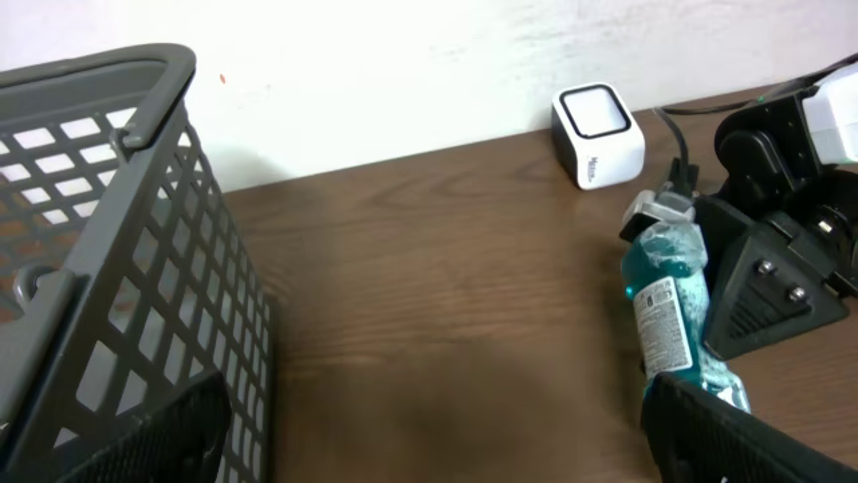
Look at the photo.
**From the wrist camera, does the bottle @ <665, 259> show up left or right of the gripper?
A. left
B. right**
B

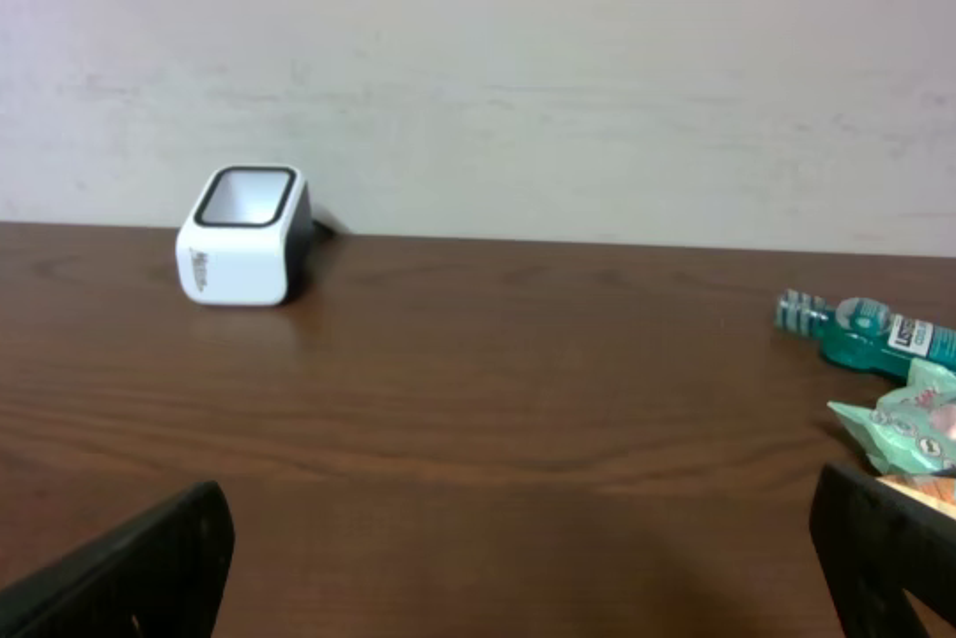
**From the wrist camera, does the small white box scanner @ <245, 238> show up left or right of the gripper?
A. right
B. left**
B

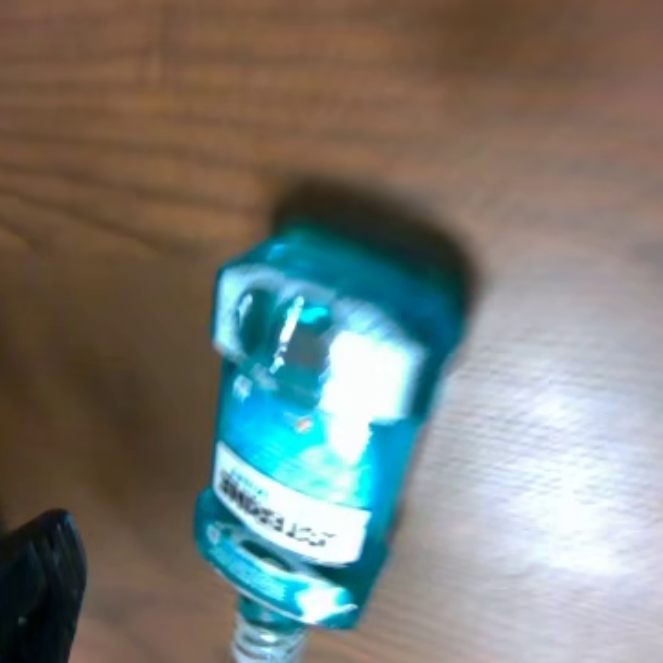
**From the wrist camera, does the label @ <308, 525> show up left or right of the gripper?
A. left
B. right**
A

